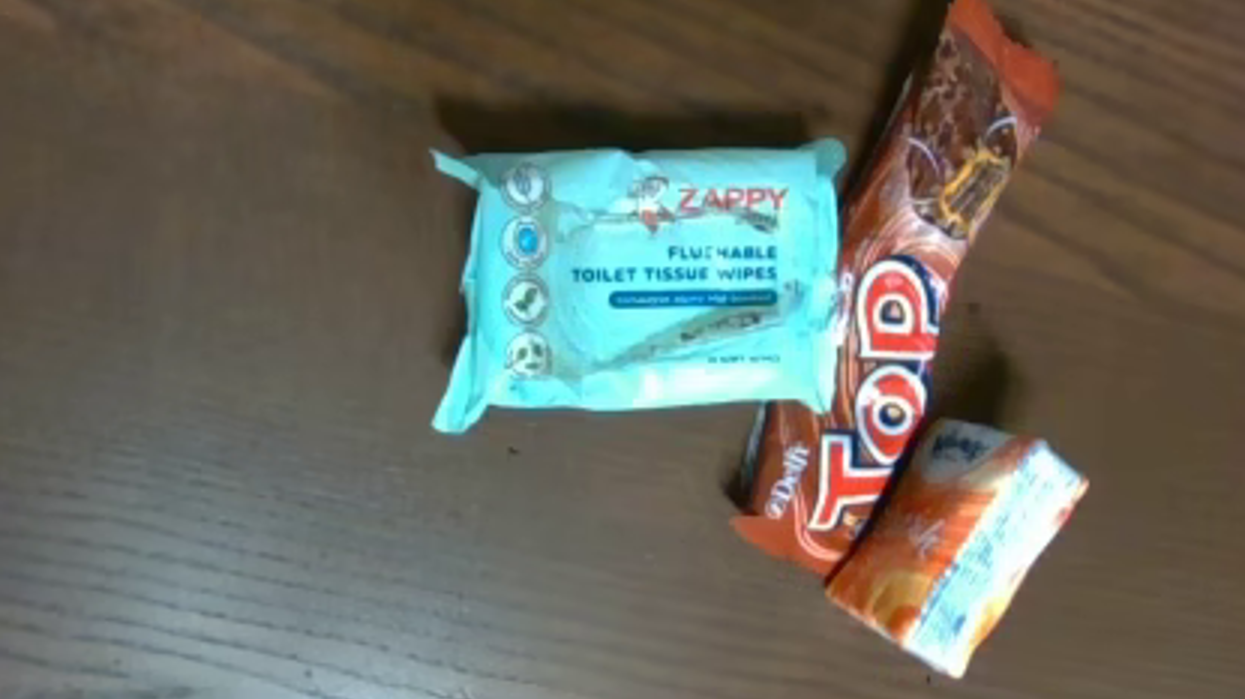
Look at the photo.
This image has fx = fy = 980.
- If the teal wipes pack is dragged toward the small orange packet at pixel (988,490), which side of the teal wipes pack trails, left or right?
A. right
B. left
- B. left
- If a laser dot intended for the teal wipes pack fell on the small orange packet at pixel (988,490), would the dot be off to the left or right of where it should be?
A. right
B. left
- A. right
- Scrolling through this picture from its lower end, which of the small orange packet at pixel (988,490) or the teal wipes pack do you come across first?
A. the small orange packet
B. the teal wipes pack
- A. the small orange packet
